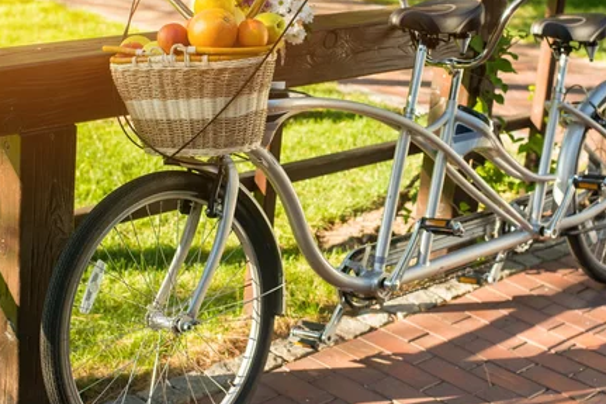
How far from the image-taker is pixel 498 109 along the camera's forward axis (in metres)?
8.25

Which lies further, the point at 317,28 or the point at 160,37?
the point at 317,28

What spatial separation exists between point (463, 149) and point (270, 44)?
50.7 inches

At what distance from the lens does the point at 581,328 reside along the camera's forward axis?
4.61 m

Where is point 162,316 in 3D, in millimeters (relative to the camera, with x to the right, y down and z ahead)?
(-399, 323, 3244)

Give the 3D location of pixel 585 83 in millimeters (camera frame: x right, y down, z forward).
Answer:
(2362, -987, 9399)

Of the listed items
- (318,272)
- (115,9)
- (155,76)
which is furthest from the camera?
(115,9)

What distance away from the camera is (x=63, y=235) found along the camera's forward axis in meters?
3.42

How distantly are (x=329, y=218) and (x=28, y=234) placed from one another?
2.65 metres

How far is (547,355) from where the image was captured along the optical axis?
14.2 ft

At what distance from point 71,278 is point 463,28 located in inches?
62.6

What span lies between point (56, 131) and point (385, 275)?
4.17 ft

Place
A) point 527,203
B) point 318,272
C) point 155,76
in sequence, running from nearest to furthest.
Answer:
point 155,76 → point 318,272 → point 527,203

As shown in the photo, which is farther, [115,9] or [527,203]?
[115,9]

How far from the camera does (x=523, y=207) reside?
475 cm

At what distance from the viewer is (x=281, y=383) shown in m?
3.96

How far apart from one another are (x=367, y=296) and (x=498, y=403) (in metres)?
0.59

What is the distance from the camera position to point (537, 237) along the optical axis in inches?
179

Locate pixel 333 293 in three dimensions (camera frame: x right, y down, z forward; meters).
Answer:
(0.13, 0.38, 4.68)

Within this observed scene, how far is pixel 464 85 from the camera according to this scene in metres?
4.96

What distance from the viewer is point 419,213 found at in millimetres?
5153

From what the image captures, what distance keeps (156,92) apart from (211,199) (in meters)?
0.49

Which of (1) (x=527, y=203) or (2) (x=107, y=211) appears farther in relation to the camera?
(1) (x=527, y=203)
